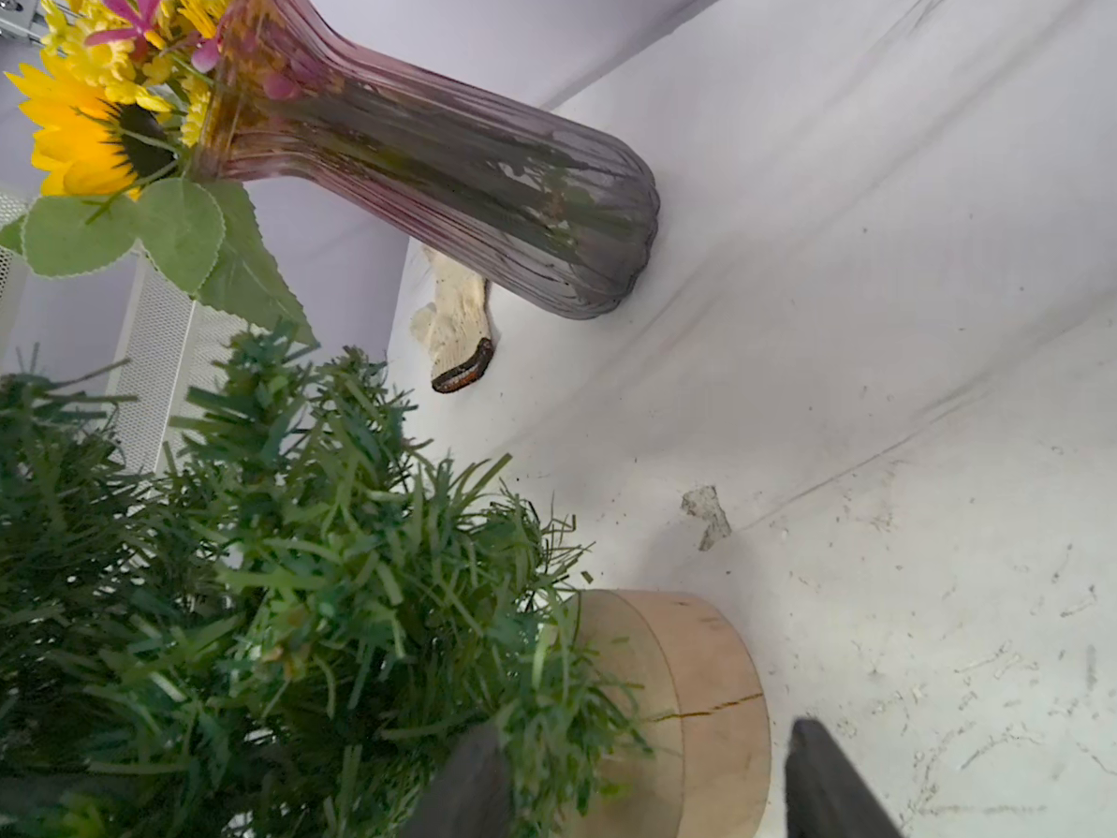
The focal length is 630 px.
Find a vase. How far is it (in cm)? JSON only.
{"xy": [520, 190], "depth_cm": 32.6}
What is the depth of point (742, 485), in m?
0.28
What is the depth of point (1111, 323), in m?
0.19
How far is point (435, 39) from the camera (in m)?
0.51
